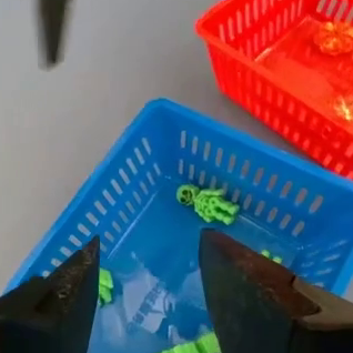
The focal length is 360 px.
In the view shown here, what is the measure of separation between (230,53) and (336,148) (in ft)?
0.24

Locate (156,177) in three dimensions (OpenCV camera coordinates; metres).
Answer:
(-0.013, 0.000, 0.216)

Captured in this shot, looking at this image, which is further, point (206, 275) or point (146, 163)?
point (146, 163)

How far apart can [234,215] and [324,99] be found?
99 mm

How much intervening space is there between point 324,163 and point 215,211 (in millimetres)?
69

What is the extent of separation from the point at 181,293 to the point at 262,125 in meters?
0.12

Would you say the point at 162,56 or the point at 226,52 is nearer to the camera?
the point at 226,52

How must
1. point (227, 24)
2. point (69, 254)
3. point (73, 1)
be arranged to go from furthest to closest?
point (73, 1), point (227, 24), point (69, 254)

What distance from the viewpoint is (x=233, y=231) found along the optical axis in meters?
0.21

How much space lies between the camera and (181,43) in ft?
0.91

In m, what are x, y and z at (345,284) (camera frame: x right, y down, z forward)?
(0.061, 0.040, 0.143)

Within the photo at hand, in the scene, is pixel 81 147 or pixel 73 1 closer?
pixel 81 147

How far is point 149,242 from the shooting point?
8.21 inches

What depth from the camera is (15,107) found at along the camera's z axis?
10.33 inches

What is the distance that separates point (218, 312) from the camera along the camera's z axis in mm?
92

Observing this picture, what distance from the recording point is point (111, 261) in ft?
0.67

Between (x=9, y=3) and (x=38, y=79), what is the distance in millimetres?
105

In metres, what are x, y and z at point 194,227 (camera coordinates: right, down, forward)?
(0.010, 0.029, 0.211)

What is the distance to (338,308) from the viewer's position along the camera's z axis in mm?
67

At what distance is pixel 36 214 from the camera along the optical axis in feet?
0.73

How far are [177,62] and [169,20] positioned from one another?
0.04m

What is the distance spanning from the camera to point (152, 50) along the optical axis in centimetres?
27.6

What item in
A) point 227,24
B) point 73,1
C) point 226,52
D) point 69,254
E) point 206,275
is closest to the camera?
point 206,275
